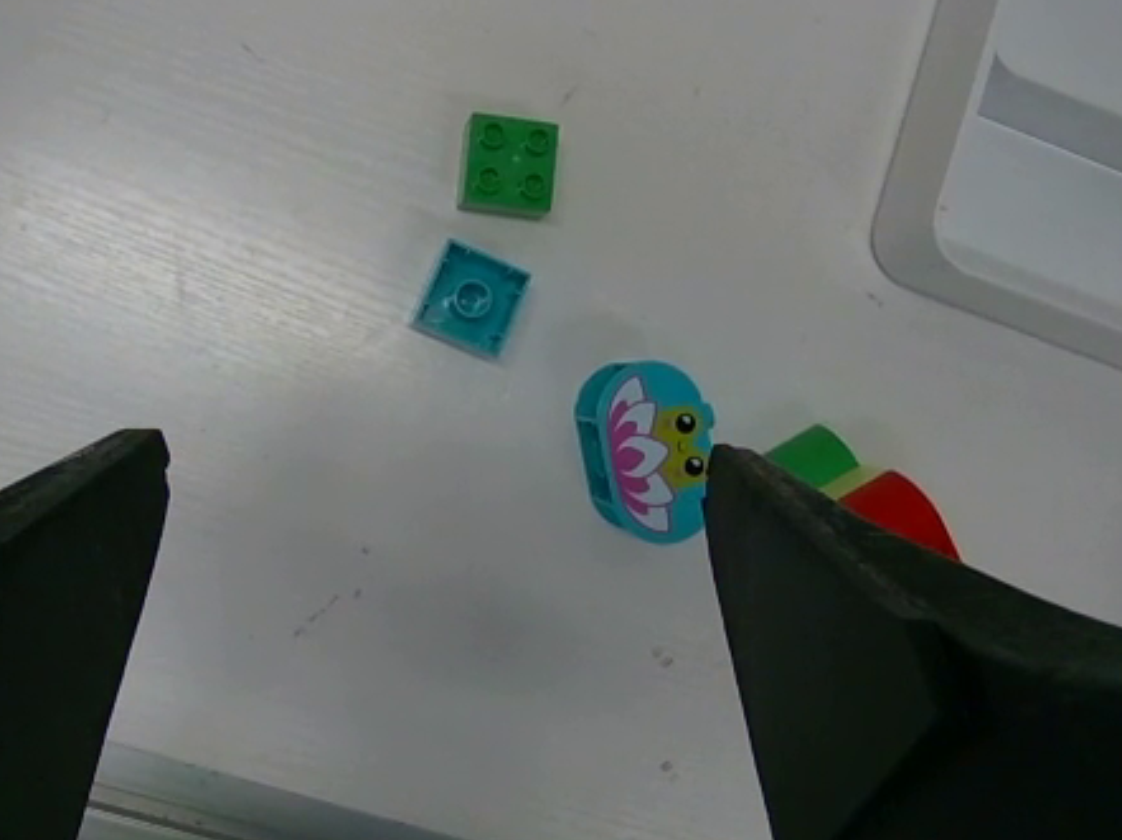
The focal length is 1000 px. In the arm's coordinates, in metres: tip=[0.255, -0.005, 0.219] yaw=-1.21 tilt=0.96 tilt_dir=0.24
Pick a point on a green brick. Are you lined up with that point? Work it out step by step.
Green brick: pixel (511, 156)
Spot straight below the gripper: (356, 437)
Gap right in the picture ≈ 0.051 m
Gap up in the picture ≈ 0.098 m
Picture right, in the arm's axes = (cos(yaw), sin(yaw)) = (cos(-1.21), sin(-1.21)) = (0.353, -0.936)
Picture up, in the arm's axes = (-sin(yaw), cos(yaw)) = (0.936, 0.353)
Move = gap right · picture right + gap up · picture up = 0.051 · (0.353, -0.936) + 0.098 · (0.936, 0.353) = (0.110, -0.013) m
New position = tip + move = (0.255, -0.005) + (0.110, -0.013) = (0.365, -0.018) m
Distance to move = √(0.110² + (-0.013)²) = 0.111 m
Lined up (within 0.02 m)? 0.111 ≥ 0.02, so no
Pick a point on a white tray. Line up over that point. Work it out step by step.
White tray: pixel (1082, 194)
Spot straight below the gripper: (356, 437)
Gap right in the picture ≈ 0.289 m
Gap up in the picture ≈ 0.097 m
Picture right, in the arm's axes = (cos(yaw), sin(yaw)) = (cos(-1.21), sin(-1.21)) = (0.353, -0.936)
Picture up, in the arm's axes = (-sin(yaw), cos(yaw)) = (0.936, 0.353)
Move = gap right · picture right + gap up · picture up = 0.289 · (0.353, -0.936) + 0.097 · (0.936, 0.353) = (0.193, -0.236) m
New position = tip + move = (0.255, -0.005) + (0.193, -0.236) = (0.448, -0.241) m
Distance to move = √(0.193² + (-0.236)²) = 0.305 m
Lined up already (within 0.02 m)? 0.305 ≥ 0.02, so no
